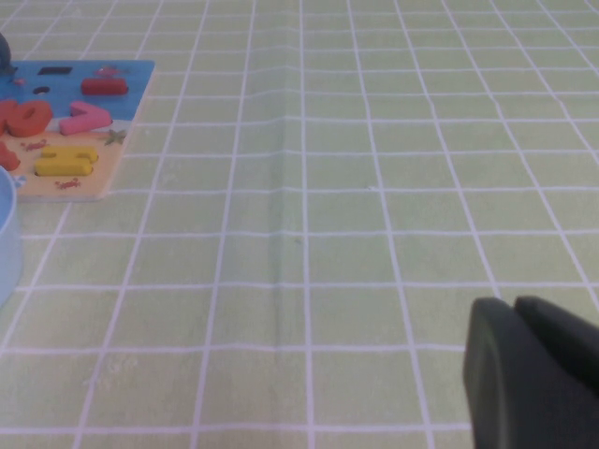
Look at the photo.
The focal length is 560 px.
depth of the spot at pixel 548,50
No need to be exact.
The camera is separated from the spot at pixel 548,50 by 0.50 m.
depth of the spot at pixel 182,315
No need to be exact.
The camera is separated from the spot at pixel 182,315 by 0.29 m.
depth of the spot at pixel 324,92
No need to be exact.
The camera is separated from the spot at pixel 324,92 by 0.46 m.
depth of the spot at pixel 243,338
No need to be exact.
The camera is separated from the spot at pixel 243,338 by 0.28 m.
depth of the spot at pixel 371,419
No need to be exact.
The camera is separated from the spot at pixel 371,419 by 0.24 m.
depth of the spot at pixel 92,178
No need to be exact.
The camera is separated from the spot at pixel 92,178 by 0.38 m.
